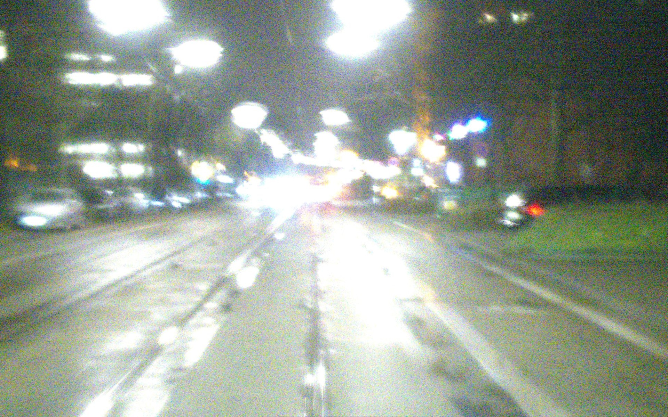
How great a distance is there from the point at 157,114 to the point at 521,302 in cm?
5103

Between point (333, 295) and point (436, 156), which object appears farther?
point (436, 156)

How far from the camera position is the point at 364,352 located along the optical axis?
10.6 metres

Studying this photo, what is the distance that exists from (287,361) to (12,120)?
27.0 metres

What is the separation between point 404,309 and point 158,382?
583 cm

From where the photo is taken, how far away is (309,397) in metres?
8.47

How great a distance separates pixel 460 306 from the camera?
48.3ft

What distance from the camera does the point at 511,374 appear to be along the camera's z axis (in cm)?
966

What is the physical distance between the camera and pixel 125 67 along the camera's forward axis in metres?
55.7

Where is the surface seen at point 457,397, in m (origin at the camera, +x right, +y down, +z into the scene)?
(0.90, 1.38, 8.57)

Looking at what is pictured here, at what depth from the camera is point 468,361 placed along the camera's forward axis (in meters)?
10.3

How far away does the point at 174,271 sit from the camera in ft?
66.7

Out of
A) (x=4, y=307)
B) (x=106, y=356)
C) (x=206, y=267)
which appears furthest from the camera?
(x=206, y=267)

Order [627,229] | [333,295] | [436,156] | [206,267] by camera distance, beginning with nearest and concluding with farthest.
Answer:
1. [333,295]
2. [206,267]
3. [627,229]
4. [436,156]

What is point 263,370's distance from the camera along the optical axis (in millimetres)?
9599

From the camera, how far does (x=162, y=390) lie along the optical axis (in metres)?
8.62

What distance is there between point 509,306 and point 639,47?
25.4 m

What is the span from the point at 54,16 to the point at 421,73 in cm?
2788

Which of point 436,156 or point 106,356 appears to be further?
point 436,156

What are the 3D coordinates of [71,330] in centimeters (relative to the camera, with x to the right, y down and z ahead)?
(-258, 125, 1185)

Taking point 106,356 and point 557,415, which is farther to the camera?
point 106,356

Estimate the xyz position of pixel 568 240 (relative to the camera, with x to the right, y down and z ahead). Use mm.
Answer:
(4701, 712, 23641)

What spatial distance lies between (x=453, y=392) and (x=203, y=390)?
1.83 meters
